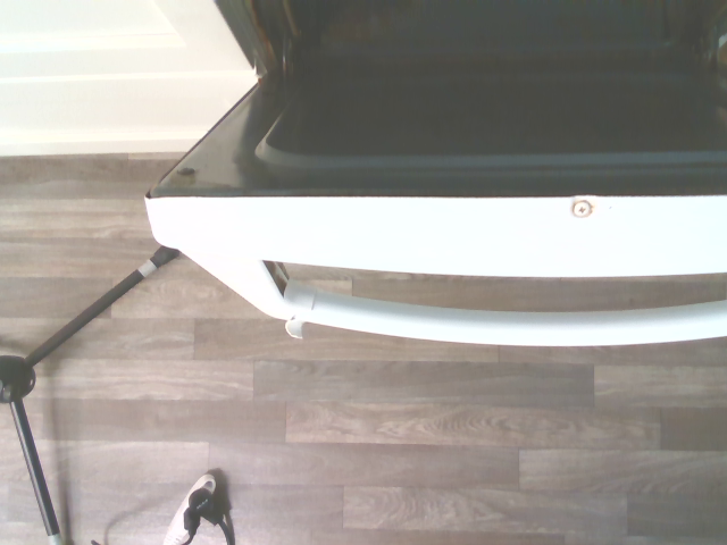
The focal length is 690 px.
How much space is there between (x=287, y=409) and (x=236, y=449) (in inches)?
4.00

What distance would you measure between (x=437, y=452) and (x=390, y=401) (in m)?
0.109

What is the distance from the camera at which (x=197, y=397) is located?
3.633ft

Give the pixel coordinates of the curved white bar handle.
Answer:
(456, 323)

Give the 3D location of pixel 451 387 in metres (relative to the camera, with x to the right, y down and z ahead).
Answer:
(0.138, 0.195, 1.102)

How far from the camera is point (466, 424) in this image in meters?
1.096

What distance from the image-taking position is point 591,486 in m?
1.085

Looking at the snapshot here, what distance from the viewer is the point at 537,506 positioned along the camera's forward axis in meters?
1.084

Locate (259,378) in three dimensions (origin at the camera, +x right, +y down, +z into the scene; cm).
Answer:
(-16.9, 18.1, 110.8)

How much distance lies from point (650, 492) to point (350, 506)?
18.39 inches

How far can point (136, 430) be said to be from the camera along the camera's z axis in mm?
1107

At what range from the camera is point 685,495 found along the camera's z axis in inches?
42.50

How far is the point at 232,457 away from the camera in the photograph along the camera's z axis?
109.9 cm

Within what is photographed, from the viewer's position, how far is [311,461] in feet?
3.593

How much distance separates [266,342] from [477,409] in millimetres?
355
